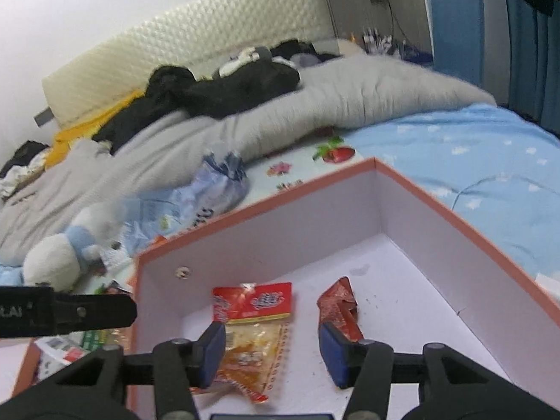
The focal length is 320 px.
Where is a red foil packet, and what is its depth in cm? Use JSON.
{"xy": [336, 304], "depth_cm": 30.5}
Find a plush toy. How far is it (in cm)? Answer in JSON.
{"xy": [62, 257], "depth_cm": 47.7}
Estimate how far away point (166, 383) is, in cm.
7.1
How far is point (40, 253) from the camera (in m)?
0.465
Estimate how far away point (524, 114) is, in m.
1.477
